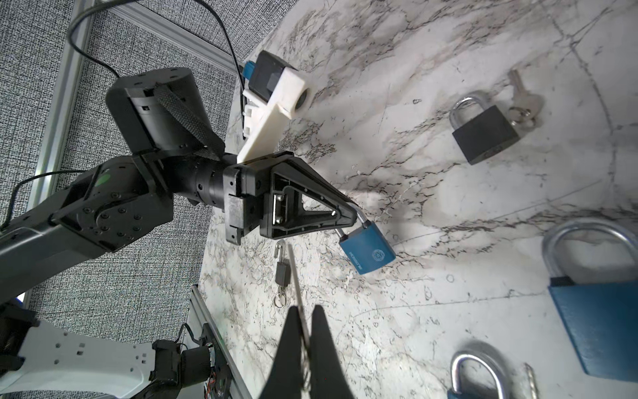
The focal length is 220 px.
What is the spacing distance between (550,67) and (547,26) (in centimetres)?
3.0

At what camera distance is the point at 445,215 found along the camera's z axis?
183mm

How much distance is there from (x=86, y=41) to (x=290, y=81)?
76.3 cm

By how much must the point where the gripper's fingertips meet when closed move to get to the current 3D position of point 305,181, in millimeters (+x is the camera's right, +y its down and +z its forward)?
(-3, -58, 98)

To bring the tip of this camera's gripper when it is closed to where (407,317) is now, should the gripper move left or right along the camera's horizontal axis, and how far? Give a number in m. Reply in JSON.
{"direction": "right", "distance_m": 0.086}

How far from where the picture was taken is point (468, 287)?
0.536 ft

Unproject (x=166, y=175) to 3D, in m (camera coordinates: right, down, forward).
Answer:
(-0.152, -0.016, 0.236)

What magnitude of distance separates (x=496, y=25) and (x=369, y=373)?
11.93 inches

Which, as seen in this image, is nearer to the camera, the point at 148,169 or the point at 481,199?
the point at 481,199

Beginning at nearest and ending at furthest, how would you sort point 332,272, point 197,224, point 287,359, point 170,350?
1. point 287,359
2. point 332,272
3. point 170,350
4. point 197,224

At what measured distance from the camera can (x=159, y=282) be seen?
2.333 feet

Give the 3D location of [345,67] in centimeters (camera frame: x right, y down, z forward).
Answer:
(5.1, -16.3, 31.3)

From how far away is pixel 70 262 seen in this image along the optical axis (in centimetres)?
21.8

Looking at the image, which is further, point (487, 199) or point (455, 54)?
point (455, 54)

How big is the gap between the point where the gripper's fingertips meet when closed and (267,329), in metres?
0.32

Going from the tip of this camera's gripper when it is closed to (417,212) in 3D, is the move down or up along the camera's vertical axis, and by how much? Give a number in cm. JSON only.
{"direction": "up", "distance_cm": 3.2}

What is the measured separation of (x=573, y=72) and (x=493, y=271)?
0.13m

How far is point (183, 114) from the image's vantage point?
18.6 centimetres

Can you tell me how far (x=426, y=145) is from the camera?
20.5cm

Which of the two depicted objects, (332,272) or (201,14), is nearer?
(332,272)

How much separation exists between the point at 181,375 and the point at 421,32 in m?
0.66

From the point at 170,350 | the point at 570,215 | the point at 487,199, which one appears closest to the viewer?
the point at 570,215

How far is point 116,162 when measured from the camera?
0.750 feet

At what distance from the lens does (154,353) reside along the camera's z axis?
425 mm

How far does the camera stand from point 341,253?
0.27m

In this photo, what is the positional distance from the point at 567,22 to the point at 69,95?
886 millimetres

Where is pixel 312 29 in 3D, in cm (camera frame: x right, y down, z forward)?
(0.5, -27.8, 40.7)
